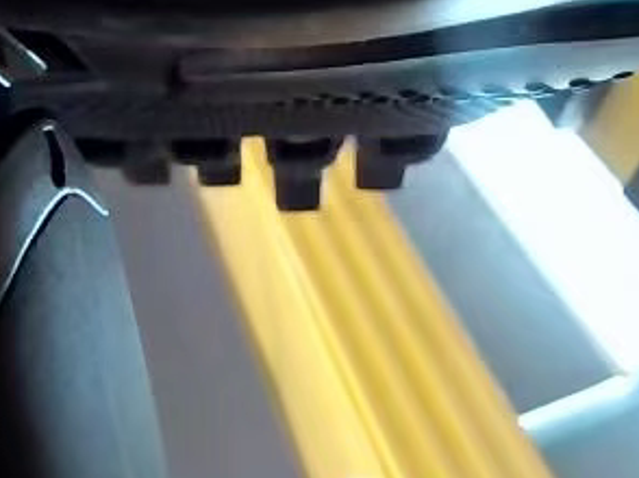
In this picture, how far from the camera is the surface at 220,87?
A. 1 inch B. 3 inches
B
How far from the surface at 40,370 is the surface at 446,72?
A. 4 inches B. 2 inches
B
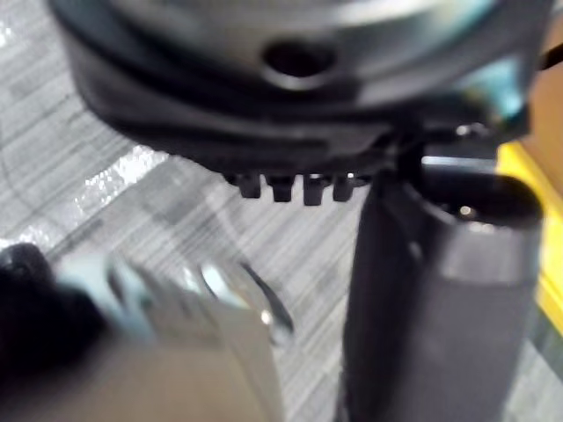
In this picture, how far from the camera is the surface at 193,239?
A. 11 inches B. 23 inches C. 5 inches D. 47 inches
B
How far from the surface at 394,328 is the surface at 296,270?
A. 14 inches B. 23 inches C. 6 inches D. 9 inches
B
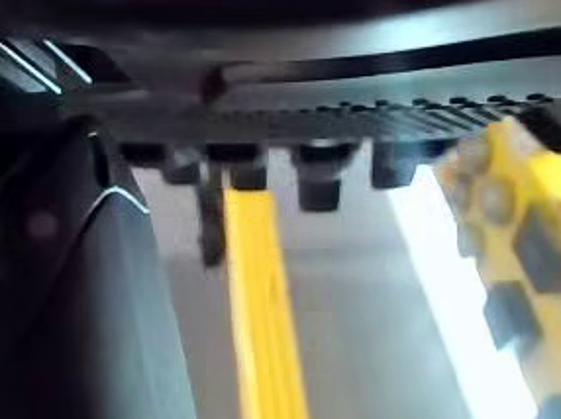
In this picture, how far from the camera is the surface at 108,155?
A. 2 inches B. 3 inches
B
